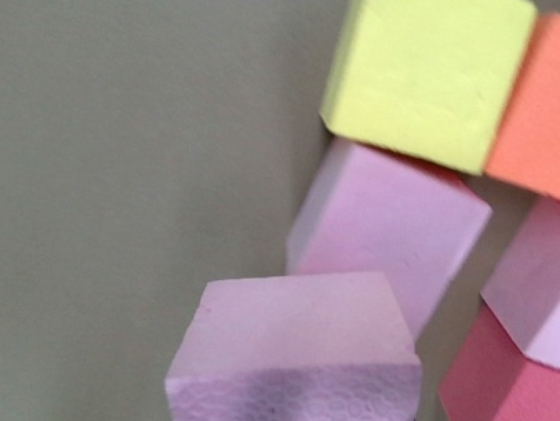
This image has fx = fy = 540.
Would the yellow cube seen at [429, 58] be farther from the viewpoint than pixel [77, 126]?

No.

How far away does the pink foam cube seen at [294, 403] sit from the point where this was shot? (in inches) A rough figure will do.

The depth is 5in.

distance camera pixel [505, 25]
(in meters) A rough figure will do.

Close to 0.17m.

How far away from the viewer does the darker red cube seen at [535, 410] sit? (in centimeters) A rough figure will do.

Somewhere near 22cm.

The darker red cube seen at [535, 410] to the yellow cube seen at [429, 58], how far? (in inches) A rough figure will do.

It's about 6in.

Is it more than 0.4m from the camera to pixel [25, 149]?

No.

